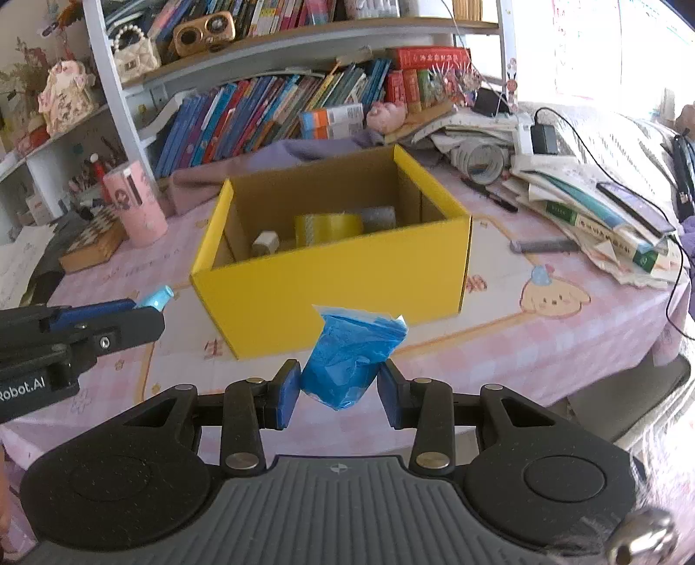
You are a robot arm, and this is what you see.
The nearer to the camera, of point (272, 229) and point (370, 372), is point (370, 372).
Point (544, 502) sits 1.5 inches from the camera.
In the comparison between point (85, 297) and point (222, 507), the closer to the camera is point (222, 507).
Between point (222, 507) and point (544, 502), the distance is 2.2 inches.
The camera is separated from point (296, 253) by 9.8 inches.
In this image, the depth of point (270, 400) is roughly 3.5 inches.
